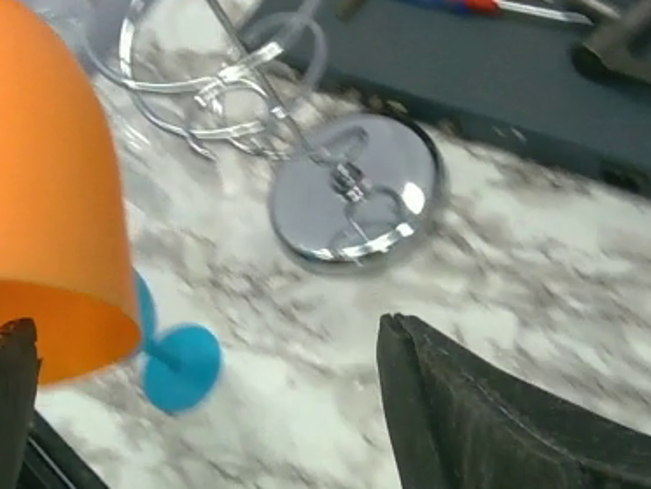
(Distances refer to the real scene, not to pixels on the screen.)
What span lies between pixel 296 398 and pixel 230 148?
25.9 centimetres

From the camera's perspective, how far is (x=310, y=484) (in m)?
0.476

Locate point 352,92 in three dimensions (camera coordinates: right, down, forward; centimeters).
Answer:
(2.2, -13.2, 60.1)

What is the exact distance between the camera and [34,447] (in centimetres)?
56.8

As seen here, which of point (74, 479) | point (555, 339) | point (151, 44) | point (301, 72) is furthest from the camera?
point (151, 44)

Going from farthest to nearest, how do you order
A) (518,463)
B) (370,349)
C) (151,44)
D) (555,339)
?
1. (151,44)
2. (370,349)
3. (555,339)
4. (518,463)

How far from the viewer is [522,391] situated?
0.102 meters

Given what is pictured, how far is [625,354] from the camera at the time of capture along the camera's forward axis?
45.0 cm

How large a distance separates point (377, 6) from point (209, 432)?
0.385m

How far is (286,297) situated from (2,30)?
0.406 meters

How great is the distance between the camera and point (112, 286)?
15.2cm

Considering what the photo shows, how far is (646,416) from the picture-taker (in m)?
0.430

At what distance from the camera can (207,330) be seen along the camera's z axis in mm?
562

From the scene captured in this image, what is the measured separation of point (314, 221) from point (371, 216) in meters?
0.047

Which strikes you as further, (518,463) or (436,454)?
(436,454)

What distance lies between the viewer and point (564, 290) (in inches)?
18.97

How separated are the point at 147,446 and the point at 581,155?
1.265 ft

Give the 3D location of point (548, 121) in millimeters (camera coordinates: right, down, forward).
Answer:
(152, -85, 495)

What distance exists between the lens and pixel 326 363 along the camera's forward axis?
51.4cm

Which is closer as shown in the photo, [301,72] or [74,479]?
[74,479]

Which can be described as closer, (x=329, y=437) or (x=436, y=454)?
(x=436, y=454)

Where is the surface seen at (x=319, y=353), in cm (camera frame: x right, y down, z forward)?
(-0.6, 8.2, 52.0)
